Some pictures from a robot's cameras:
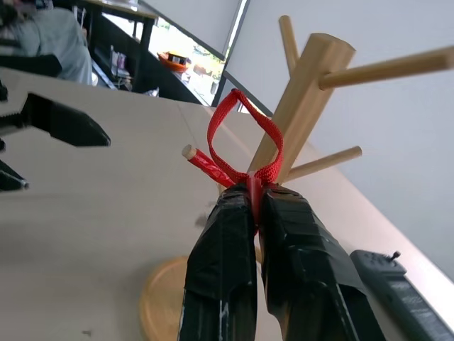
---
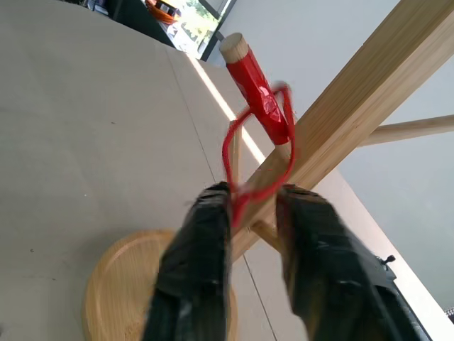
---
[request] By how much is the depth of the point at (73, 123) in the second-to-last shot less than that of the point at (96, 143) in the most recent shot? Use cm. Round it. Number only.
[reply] 9
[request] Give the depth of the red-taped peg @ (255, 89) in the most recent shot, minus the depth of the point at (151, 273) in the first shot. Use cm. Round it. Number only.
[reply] -21
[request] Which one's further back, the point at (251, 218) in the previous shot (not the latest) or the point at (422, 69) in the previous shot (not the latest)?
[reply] point at (422, 69) in the previous shot (not the latest)
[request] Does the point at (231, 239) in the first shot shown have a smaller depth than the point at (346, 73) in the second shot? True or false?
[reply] True.
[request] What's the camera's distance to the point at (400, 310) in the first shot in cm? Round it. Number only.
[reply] 38
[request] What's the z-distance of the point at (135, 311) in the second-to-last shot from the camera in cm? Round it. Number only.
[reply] 26
